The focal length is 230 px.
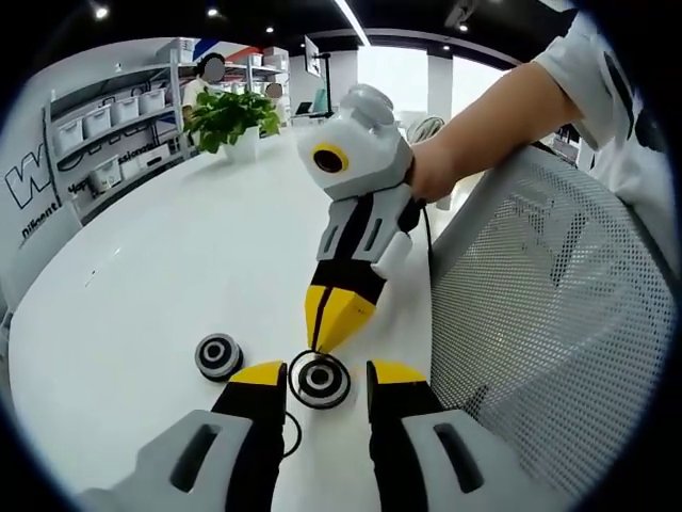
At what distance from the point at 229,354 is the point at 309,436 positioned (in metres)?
0.089

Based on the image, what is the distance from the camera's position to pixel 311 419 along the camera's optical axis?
0.135 m

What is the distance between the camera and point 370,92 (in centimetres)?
12.8

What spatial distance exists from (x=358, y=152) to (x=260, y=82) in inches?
155.57

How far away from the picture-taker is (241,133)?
634 millimetres

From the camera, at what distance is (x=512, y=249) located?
0.176 meters

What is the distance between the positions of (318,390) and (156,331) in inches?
7.77

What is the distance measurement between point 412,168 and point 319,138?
3.32 inches

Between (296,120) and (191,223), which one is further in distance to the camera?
(296,120)

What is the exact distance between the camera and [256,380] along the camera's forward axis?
0.084 meters

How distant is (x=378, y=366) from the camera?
0.102 metres

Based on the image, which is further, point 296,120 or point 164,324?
point 296,120

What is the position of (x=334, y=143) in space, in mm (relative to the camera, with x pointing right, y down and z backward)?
(-2, -80, -141)

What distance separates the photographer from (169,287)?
23.9cm

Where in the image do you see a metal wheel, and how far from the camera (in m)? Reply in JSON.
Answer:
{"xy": [321, 381], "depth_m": 0.143}

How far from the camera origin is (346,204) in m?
0.192

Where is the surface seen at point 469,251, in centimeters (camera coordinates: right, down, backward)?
(16.0, -1.1, -24.0)

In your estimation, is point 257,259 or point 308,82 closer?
point 257,259
